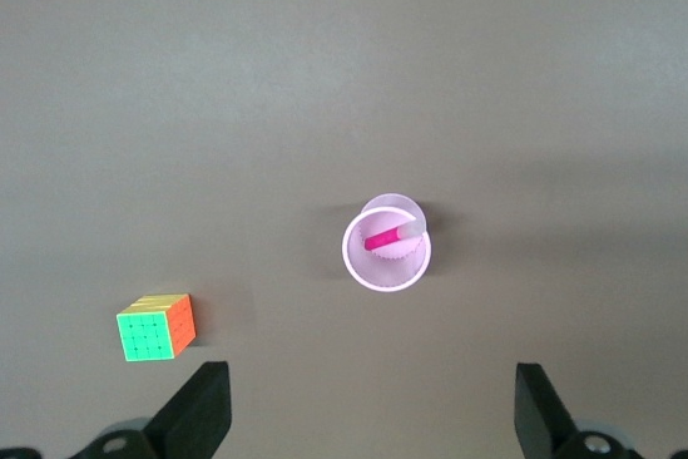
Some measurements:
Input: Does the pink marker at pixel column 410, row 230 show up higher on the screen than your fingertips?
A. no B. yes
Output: B
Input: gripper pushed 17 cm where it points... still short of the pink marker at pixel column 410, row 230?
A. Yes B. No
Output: A
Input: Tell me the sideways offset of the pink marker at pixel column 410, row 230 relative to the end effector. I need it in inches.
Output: right: 0.6 in
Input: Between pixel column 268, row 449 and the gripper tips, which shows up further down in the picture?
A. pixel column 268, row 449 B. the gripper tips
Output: A
